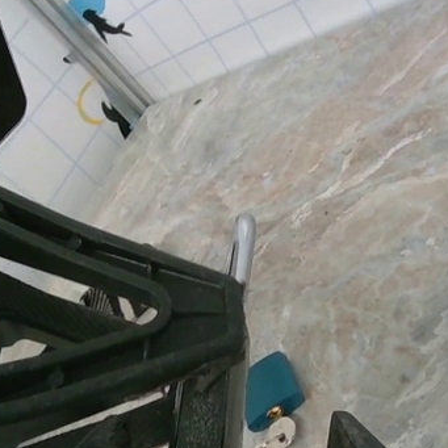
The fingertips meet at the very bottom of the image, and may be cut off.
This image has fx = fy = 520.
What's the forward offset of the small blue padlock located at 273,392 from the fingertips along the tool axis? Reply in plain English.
Ignoring sideways offset, the small blue padlock located at 273,392 is ahead of the fingertips along the tool axis by 16.1 cm.
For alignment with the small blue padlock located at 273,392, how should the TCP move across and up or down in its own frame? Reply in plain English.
In the gripper frame, pointing the fingers straight at the small blue padlock located at 273,392 calls for a shift of 2.9 cm to the right and 12.7 cm down.
